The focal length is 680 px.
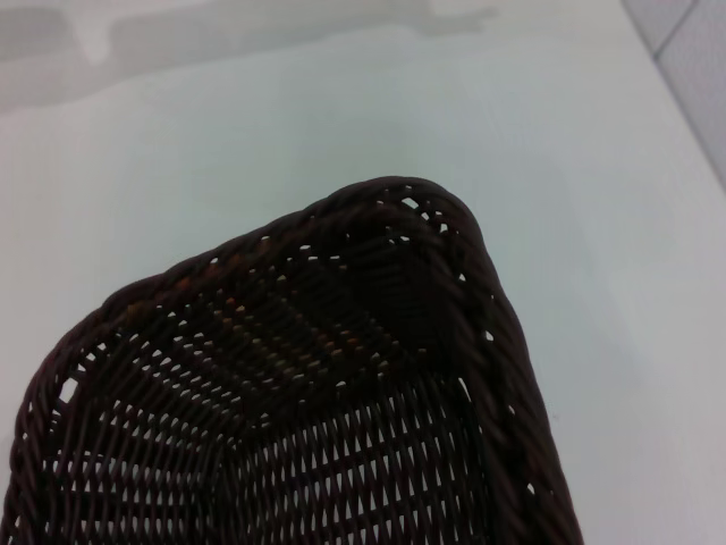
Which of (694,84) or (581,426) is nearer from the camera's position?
(581,426)

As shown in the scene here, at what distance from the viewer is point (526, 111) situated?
0.553m

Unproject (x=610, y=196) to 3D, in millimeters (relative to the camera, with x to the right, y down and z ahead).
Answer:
(182, -58, 523)

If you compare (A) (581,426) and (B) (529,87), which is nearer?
(A) (581,426)

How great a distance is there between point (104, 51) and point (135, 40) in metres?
0.025

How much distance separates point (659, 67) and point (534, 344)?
30.1 cm

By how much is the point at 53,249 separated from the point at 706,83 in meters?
0.505

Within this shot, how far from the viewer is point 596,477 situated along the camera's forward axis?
1.372ft

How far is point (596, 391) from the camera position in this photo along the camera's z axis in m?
0.447

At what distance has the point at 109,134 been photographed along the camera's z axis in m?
0.498

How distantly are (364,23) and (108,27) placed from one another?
204mm

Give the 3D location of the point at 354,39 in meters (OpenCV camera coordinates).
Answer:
(-0.013, -0.193, 0.566)

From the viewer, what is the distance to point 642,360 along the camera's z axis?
1.514ft

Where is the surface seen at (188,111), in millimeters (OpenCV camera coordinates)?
(-136, -121, 515)

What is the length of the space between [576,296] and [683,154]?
17.3 cm

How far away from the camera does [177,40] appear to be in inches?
21.49

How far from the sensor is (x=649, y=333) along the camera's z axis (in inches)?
18.59

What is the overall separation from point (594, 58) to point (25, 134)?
0.456 meters

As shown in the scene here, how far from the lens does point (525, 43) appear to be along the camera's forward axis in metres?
0.596

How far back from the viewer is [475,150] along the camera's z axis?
0.528 meters
